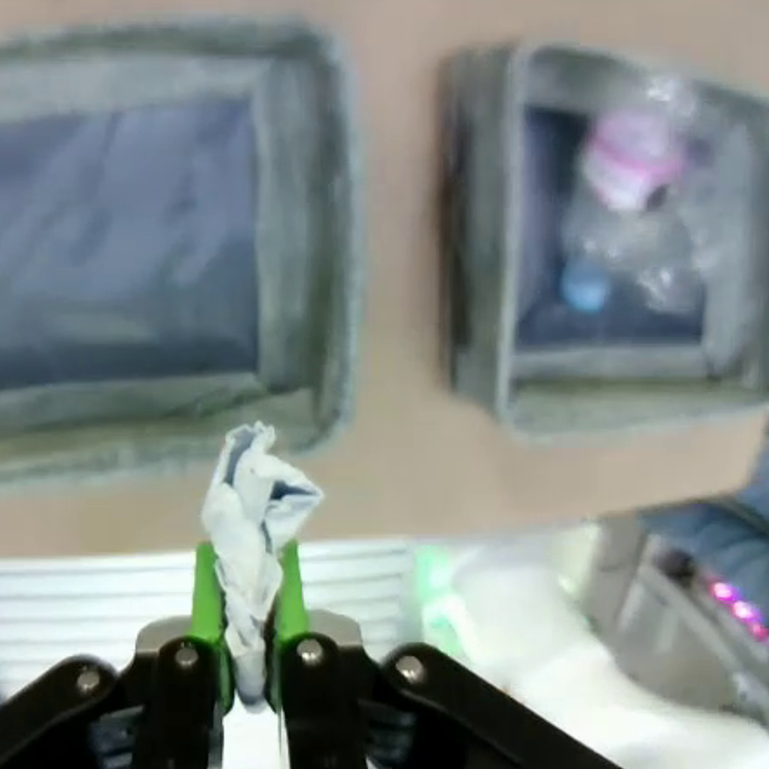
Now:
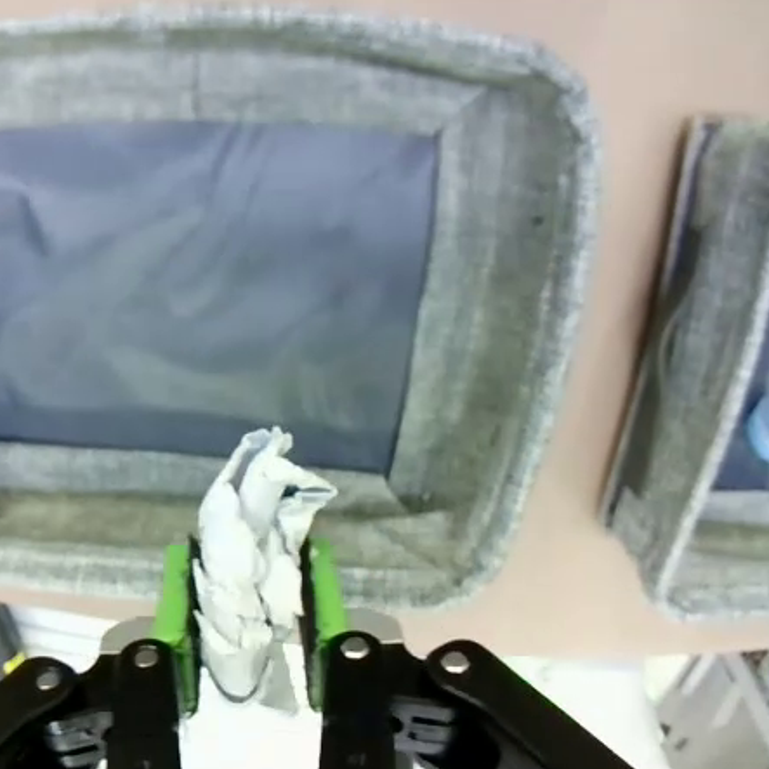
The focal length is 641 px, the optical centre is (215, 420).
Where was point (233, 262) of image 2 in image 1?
[107, 217]
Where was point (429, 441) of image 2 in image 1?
[282, 334]
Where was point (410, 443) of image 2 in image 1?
[268, 338]
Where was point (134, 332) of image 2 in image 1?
[37, 285]
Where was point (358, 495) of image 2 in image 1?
[237, 391]
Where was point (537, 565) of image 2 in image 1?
[402, 439]
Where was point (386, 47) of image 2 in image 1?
[195, 36]
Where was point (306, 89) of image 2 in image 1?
[147, 80]
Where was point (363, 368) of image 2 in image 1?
[219, 286]
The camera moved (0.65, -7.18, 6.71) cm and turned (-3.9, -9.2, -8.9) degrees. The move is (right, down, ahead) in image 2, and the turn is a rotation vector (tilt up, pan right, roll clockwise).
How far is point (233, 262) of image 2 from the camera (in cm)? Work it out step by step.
In image 1: (107, 217)
Lens distortion: too large to triangulate
Depth by eye ≈ 26.7 cm
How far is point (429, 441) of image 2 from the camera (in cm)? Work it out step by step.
In image 1: (282, 334)
Lens distortion: too large to triangulate
Depth by eye ≈ 28.4 cm
